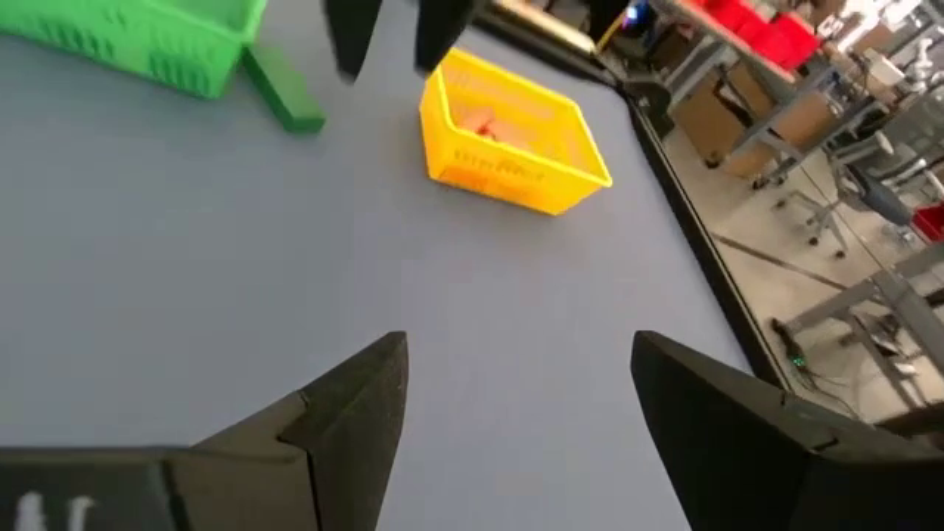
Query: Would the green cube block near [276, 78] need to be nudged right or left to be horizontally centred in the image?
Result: right
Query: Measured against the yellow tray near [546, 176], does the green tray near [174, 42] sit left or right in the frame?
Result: left
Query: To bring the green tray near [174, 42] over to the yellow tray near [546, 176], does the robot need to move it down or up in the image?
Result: down
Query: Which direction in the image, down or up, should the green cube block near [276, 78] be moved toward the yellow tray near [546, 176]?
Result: down
